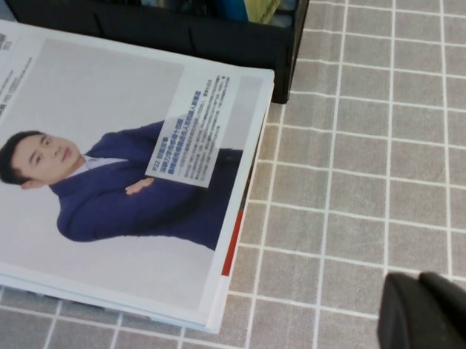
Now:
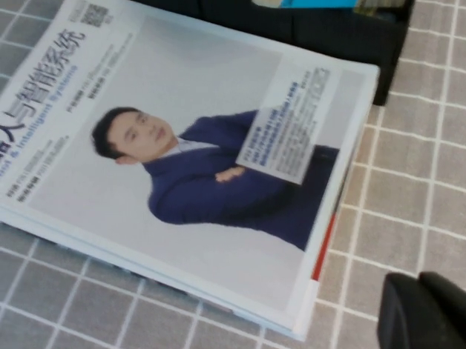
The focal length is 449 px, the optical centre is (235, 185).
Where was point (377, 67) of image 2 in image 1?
[272, 71]
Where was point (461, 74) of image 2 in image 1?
[353, 68]
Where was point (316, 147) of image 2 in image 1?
[221, 150]
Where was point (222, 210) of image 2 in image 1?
[133, 221]
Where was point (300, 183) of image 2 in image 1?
[207, 186]
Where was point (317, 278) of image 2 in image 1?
[227, 274]
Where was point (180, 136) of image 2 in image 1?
[87, 154]
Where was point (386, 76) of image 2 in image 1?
[283, 78]
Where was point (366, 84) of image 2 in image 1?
[263, 87]
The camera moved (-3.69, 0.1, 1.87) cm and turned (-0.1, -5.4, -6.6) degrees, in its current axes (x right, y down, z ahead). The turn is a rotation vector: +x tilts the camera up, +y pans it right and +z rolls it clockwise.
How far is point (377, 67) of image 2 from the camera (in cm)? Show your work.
Same point in image 1: (272, 71)
Lens distortion: small
Without the rotation = (272, 71) rotated by (0.1, 5.4, 6.6) degrees = (328, 76)
Parallax in x = 328 - 377 = -49 px
Pixels from centre = 328 - 235 = 93 px
Depth = (focal length * move right - pixels from centre * move ahead) / parallax = (449 * (-3.69) - 93 * 1.87) / (-49) = (-1656.81 - 173.91) / (-49) = -1830.72 / (-49) = 37.4 cm
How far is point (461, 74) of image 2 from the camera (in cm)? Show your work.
Same point in image 1: (353, 68)
Lens distortion: small
Without the rotation = (353, 68) rotated by (0.1, 5.4, 6.6) degrees = (413, 81)
Parallax in x = 413 - 461 = -48 px
Pixels from centre = 413 - 235 = 178 px
Depth = (focal length * move right - pixels from centre * move ahead) / parallax = (449 * (-3.69) - 178 * 1.87) / (-48) = (-1656.81 - 332.86) / (-48) = -1989.67 / (-48) = 41.5 cm
